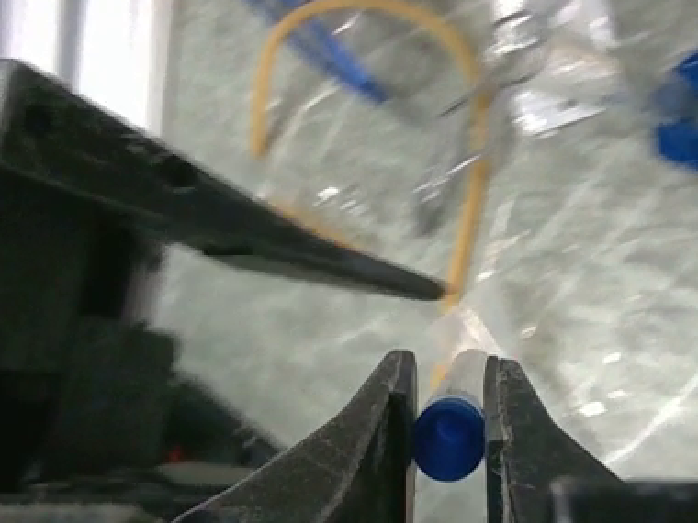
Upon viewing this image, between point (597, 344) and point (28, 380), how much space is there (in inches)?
10.54

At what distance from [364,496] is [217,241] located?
123 mm

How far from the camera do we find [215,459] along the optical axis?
0.562 meters

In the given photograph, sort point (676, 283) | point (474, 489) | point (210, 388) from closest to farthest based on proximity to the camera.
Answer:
point (676, 283)
point (474, 489)
point (210, 388)

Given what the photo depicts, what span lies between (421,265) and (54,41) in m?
0.390

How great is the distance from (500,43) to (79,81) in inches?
14.71

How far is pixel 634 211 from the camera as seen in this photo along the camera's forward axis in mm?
365

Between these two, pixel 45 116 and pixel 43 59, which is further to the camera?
pixel 43 59

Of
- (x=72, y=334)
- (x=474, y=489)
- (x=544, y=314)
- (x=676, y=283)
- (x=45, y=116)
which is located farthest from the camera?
(x=474, y=489)

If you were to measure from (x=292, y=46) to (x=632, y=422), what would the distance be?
12.28 inches

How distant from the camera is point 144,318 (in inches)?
9.72

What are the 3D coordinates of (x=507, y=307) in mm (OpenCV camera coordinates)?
(85, 25, 418)

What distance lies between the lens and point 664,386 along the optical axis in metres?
0.359

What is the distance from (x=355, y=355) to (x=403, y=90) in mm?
162

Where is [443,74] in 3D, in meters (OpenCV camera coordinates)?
(0.053, -0.103, 0.439)

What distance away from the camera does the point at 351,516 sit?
76 mm

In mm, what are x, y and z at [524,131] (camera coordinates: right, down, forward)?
(91, -67, 405)

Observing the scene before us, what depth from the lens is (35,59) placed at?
699 mm

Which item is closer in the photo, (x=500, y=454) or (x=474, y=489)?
(x=500, y=454)

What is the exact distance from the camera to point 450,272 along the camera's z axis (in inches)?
17.31

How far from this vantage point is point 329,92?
498 mm

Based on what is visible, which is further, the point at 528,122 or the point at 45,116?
the point at 528,122

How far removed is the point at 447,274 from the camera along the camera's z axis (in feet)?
1.457
